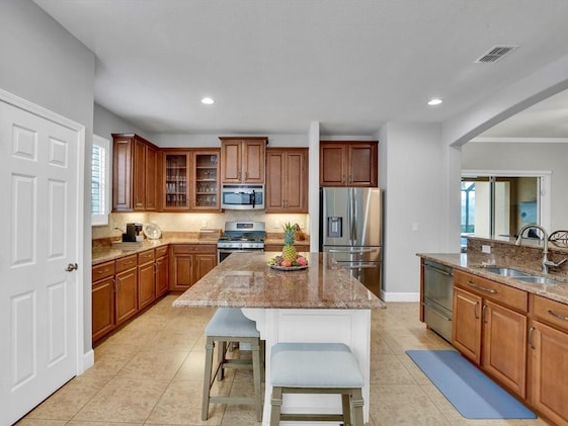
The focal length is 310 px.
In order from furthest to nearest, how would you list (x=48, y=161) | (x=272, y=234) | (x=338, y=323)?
(x=272, y=234) > (x=48, y=161) > (x=338, y=323)

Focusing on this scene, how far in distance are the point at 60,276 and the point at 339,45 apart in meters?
2.80

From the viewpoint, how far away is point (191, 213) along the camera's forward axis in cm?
542

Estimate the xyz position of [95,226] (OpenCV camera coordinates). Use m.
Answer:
(-2.44, 0.17, 3.92)

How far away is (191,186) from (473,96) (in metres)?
4.14

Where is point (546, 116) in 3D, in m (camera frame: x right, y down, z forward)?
(3.69, -1.35, 4.52)

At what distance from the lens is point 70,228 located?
2338mm

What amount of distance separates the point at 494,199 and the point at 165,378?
624 cm

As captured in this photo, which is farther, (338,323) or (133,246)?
(133,246)

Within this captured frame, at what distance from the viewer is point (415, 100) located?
3.80 meters

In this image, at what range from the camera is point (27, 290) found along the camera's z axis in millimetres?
1958

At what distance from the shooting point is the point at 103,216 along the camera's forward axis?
13.4ft

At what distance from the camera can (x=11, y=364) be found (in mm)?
1848

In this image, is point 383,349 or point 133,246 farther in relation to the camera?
point 133,246

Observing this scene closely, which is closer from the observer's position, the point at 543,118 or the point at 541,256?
the point at 541,256

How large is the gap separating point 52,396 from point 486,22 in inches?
161

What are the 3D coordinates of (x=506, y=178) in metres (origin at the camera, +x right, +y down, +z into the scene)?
(4.16, -0.64, 5.98)

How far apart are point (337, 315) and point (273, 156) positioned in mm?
3742

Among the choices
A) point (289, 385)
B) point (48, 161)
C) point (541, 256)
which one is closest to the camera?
point (289, 385)

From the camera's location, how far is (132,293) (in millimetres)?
3689

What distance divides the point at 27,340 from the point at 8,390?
283 mm

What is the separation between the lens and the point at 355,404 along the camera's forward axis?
55.8 inches

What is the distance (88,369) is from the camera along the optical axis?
101 inches
